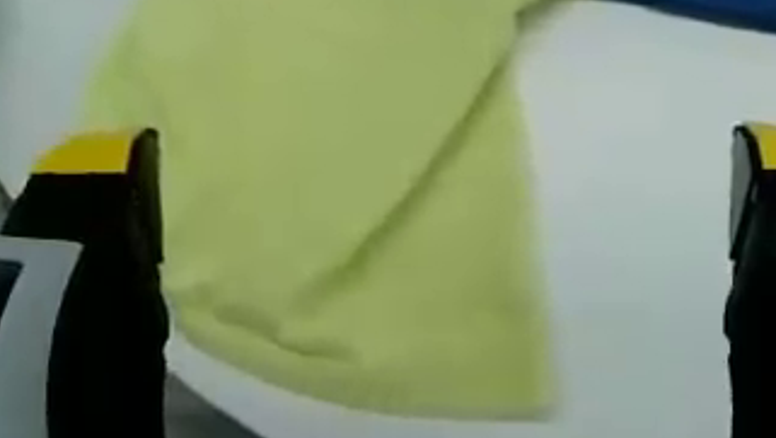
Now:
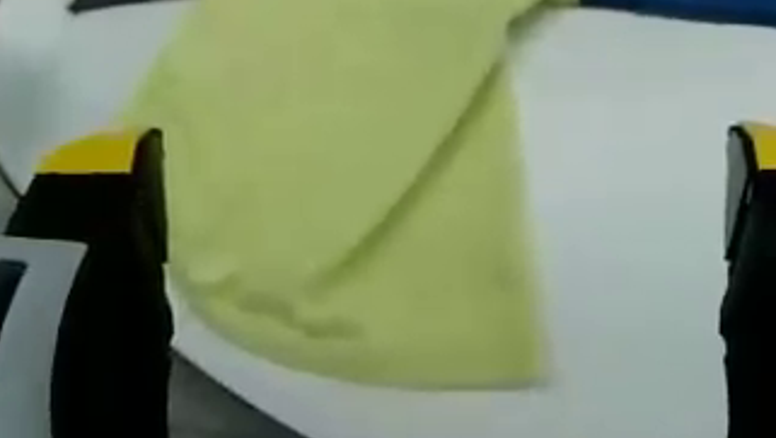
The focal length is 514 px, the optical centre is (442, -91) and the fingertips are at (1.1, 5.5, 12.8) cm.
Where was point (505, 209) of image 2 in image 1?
[511, 226]
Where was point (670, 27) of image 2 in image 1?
[688, 28]
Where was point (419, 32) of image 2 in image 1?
[414, 15]
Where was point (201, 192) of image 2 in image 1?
[182, 183]
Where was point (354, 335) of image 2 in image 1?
[344, 356]
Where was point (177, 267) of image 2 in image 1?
[167, 270]
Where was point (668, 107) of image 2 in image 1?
[685, 117]
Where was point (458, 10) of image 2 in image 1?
out of view
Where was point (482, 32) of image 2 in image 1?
[486, 21]
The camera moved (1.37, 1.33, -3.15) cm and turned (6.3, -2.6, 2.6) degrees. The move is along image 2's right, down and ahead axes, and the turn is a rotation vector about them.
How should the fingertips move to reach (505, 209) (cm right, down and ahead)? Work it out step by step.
Same point in image 1: (511, 226)
Lens distortion: significant, but it mostly cancels in the depth
With the camera's turn undone = (511, 226) rotated by (-6.3, 2.6, -2.6) degrees = (558, 309)
Parallax in y = 309 - 209 = 100 px
Pixels from centre = 309 - (-91) = 400 px
Depth = (focal length * move down - pixels from centre * move ahead) / parallax = (514 * 1.33 - 400 * (-3.15)) / 100 = (683.62 - (-1260)) / 100 = 1943.62 / 100 = 19.4 cm
Right of the camera: about 2.7 cm
Down from the camera: about 13.0 cm
Offset = (right, down, depth) - fingertips = (2.7, 13.0, 19.4) - (1.1, 5.5, 12.8) = (1.6, 7.5, 6.6) cm
Between the fingers? no
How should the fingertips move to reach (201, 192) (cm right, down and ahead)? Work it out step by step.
Same point in image 1: (182, 183)
Lens distortion: significant, but it mostly cancels in the depth
With the camera's turn undone = (182, 183) rotated by (-6.3, 2.6, -2.6) degrees = (208, 265)
Parallax in y = 265 - 192 = 73 px
Pixels from centre = 265 - (-91) = 356 px
Depth = (focal length * move down - pixels from centre * move ahead) / parallax = (514 * 1.33 - 356 * (-3.15)) / 73 = (683.62 - (-1121.4)) / 73 = 1805.02 / 73 = 24.7 cm
Right of the camera: about -14.3 cm
Down from the camera: about 16.8 cm
Offset = (right, down, depth) - fingertips = (-14.3, 16.8, 24.7) - (1.1, 5.5, 12.8) = (-15.4, 11.3, 11.9) cm
Between the fingers? no
